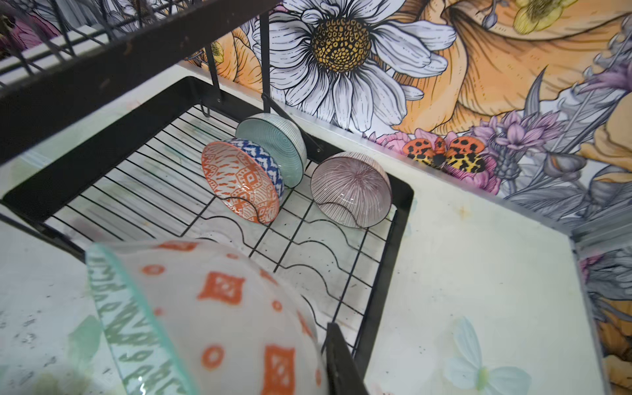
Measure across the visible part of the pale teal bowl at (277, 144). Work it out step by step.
True size ≈ 9.4 cm
Edges: (251, 116), (305, 169)
Apparent size = √((305 − 251)² + (169 − 116)²) = 76 px
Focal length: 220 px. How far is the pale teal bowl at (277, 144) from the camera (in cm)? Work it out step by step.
Distance from the camera = focal length × true size / apparent size = 220 × 9.4 / 76 = 27.2 cm
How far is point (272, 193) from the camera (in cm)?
32.2
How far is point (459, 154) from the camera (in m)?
0.429
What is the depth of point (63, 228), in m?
0.292
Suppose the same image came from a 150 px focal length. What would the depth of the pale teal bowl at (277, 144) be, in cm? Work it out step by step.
Distance from the camera = focal length × true size / apparent size = 150 × 9.4 / 76 = 18.6 cm
